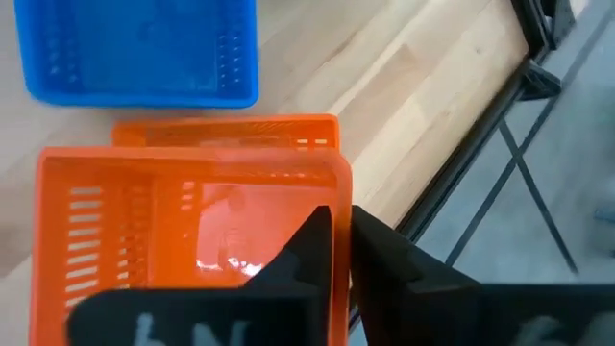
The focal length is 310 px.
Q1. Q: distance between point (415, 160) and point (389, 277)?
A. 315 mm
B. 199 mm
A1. A

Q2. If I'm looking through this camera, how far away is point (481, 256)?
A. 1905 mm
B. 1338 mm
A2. A

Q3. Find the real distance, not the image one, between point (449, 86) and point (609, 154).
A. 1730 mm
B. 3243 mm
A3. B

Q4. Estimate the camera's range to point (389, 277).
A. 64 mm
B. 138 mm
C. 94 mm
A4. A

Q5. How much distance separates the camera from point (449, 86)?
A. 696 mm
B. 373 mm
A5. B

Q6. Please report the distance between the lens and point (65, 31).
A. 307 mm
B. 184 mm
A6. B

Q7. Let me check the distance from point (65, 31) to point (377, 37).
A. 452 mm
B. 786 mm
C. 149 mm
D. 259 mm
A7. D

